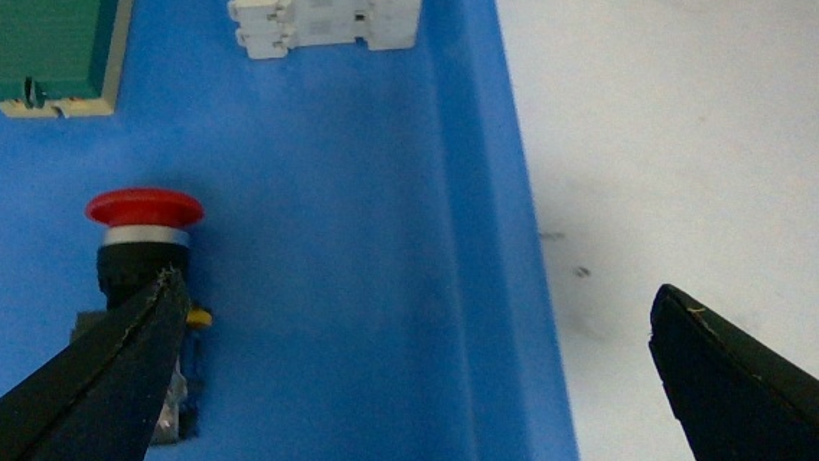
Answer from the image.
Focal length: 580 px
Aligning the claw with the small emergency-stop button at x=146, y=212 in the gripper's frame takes 7.6 centimeters to the left and 3.8 centimeters down.
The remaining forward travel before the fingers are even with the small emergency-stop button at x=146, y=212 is 7.4 centimeters.
